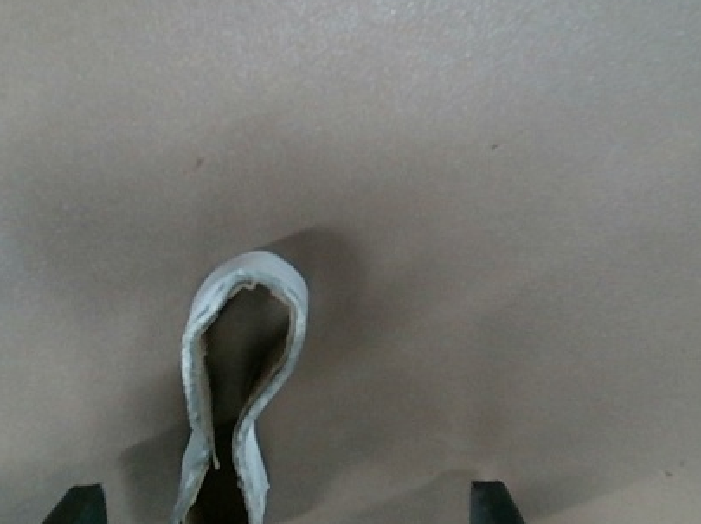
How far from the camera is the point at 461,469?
159 millimetres

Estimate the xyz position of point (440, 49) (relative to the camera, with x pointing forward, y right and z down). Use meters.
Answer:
(0.134, 0.018, -0.043)

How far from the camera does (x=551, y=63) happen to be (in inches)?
5.32

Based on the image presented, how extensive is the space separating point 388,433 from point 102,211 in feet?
0.266

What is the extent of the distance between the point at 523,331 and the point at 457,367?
0.66 inches

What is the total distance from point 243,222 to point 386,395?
2.01 inches

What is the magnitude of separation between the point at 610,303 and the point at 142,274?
0.103m

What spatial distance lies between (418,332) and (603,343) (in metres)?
0.041

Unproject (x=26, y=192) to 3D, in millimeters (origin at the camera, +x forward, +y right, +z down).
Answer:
(141, -69, -15)

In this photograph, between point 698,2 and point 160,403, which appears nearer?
point 698,2

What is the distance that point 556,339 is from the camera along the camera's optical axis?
5.92 inches

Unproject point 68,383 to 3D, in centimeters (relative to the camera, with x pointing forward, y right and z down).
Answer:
(15.2, -6.5, 2.8)

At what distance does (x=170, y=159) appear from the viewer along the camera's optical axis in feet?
0.457

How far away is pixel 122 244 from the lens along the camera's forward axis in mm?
144

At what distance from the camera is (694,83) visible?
0.447 ft

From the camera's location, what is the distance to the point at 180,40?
0.133m

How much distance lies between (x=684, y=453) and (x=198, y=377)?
113 mm

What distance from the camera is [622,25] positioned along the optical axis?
0.133m

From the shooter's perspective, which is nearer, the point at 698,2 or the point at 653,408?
the point at 698,2

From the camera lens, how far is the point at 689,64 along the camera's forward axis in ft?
0.444
